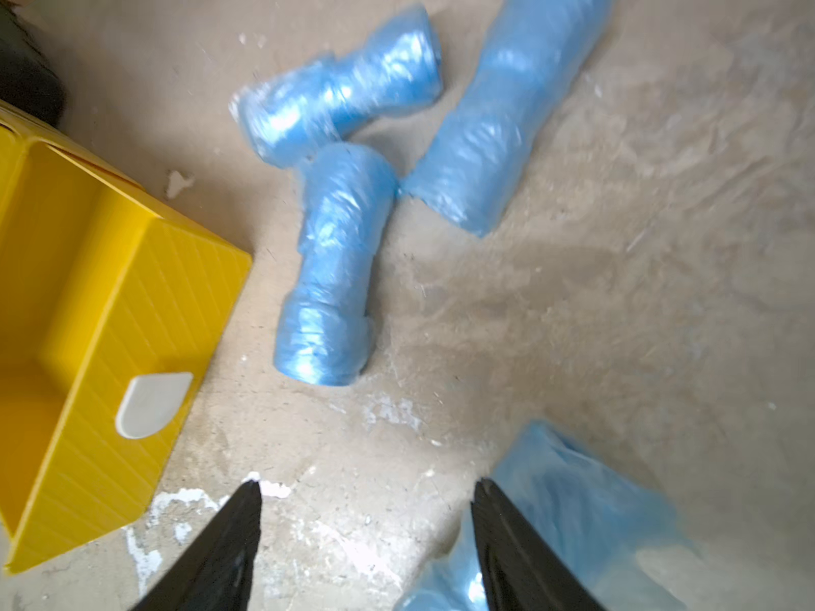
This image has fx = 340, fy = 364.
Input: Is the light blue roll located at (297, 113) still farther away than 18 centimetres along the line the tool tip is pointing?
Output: no
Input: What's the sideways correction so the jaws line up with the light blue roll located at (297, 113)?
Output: left: 3.6 centimetres
